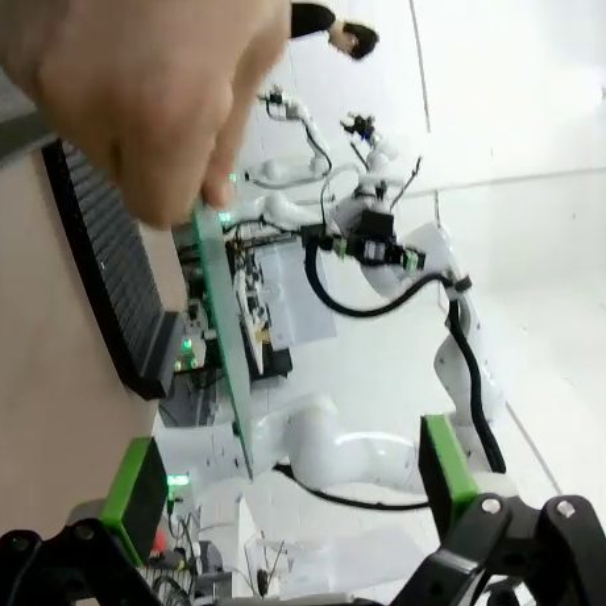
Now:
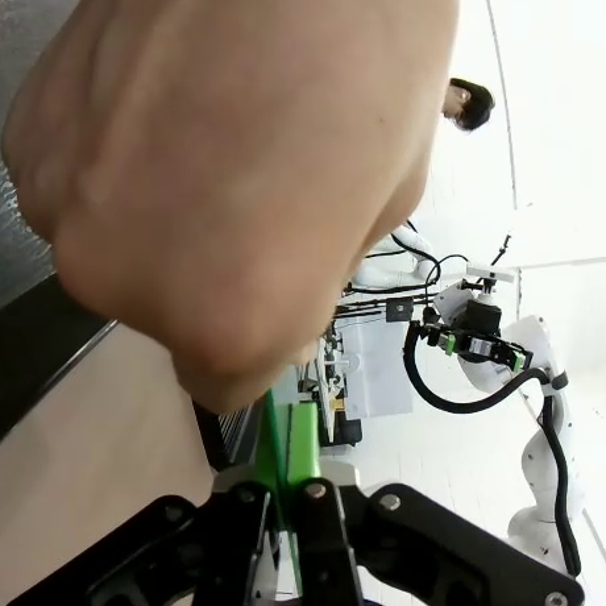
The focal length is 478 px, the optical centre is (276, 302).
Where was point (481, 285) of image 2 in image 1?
[373, 193]
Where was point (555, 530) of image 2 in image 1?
[474, 431]
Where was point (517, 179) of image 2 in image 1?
[429, 105]
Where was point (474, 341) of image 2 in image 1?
[368, 245]
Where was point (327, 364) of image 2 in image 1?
[249, 296]
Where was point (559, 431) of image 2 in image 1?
[467, 334]
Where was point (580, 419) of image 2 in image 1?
[507, 335]
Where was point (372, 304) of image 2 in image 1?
[288, 235]
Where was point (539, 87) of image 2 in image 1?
[450, 15]
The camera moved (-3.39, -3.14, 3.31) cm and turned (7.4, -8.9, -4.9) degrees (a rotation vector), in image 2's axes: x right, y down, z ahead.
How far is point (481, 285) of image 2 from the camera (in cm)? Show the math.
In image 1: (373, 193)
Lens distortion: too large to triangulate
Depth by eye ≈ 69.5 cm
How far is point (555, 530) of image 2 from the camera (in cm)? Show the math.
In image 1: (474, 431)
Lens distortion: too large to triangulate
Depth by eye ≈ 68.5 cm
